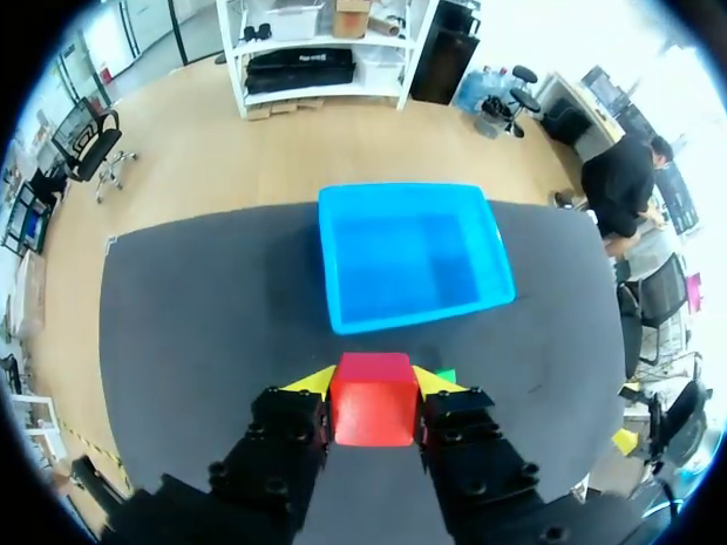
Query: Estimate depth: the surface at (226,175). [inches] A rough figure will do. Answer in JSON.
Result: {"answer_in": 46}
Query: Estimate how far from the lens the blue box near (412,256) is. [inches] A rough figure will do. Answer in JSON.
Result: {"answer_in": 13}
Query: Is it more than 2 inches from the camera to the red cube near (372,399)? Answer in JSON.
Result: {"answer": true}
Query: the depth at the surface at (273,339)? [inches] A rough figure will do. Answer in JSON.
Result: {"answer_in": 11}
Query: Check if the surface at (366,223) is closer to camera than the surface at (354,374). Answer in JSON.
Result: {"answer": false}
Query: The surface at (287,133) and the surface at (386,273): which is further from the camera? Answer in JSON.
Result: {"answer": "surface at (287,133)"}
